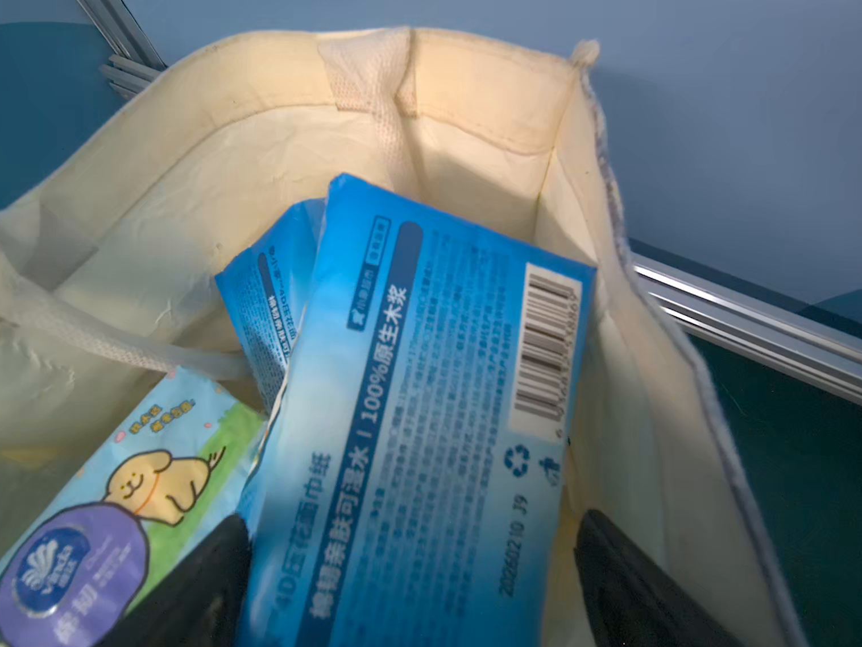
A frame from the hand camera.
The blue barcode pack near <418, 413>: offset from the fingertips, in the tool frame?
0.4 centimetres to the right / 2.7 centimetres up / 1.6 centimetres forward
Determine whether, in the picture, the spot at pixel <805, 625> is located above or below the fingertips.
below
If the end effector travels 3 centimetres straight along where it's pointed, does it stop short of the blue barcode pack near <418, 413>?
no
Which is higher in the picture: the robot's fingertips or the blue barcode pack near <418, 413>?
the blue barcode pack near <418, 413>
